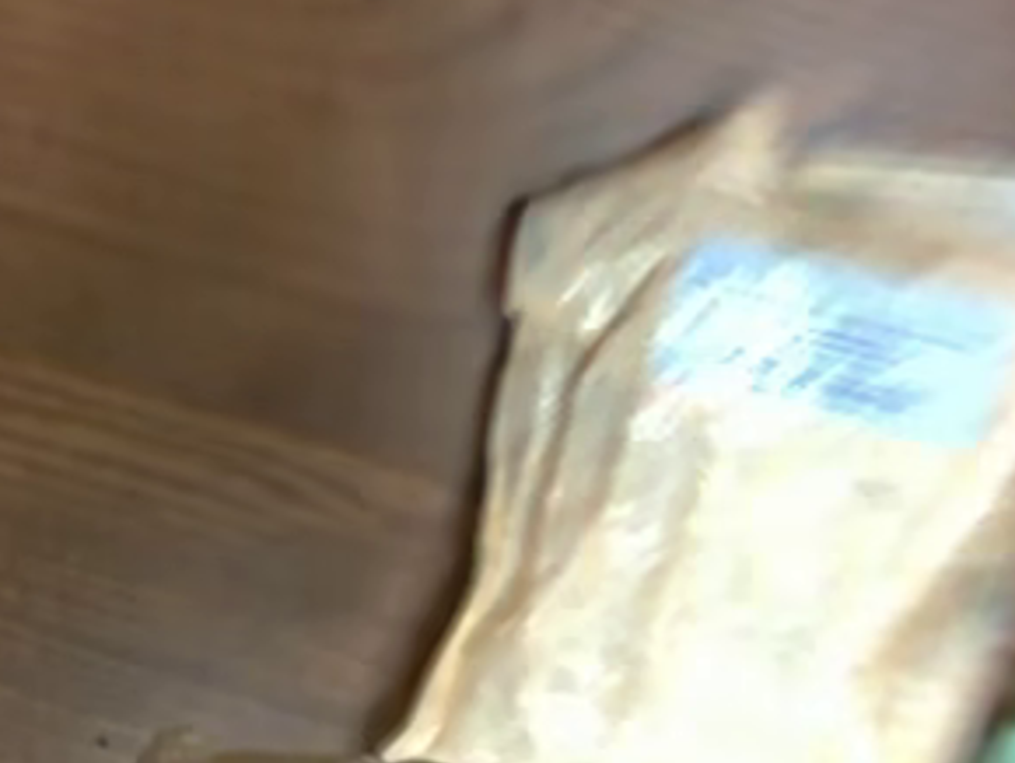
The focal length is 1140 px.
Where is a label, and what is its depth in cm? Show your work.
Position in the image: (824, 334)
Endpoints: (671, 305), (1007, 377)
Apparent span = √((1007 − 671)² + (377 − 305)²) = 344 px
Actual span ≈ 8.0 cm
Distance = focal length × actual span ÷ apparent span = 1140 × 8.0 ÷ 344 = 26.5 cm
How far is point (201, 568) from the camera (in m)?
0.321
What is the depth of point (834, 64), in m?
0.278
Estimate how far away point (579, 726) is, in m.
0.291
